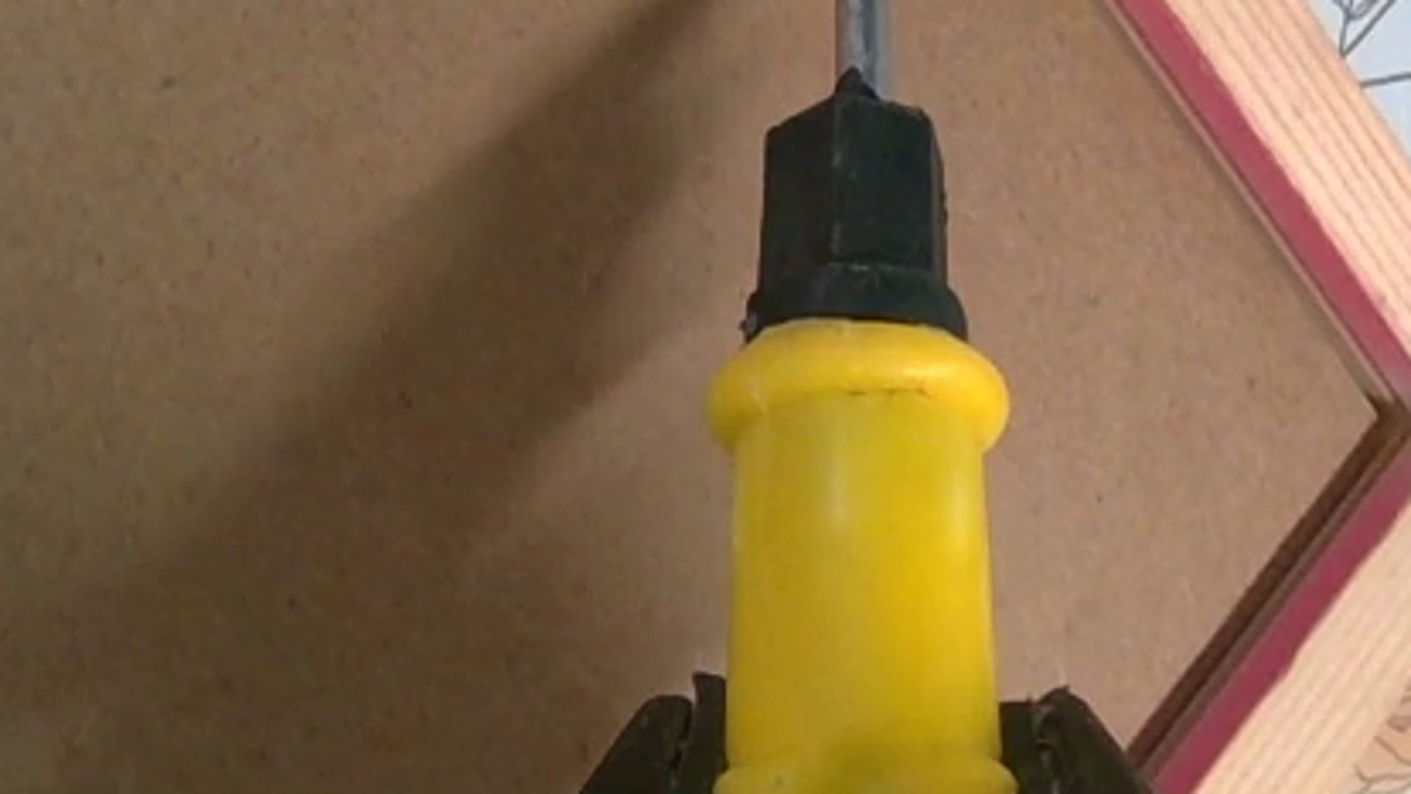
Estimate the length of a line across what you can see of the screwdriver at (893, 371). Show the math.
Actual size ≈ 1.6 cm
Edge pixels: (724, 371), (993, 371)
Size in the image = 993 − 724 = 269 px
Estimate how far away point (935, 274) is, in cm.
9.4
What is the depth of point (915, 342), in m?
0.088
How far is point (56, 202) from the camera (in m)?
0.105
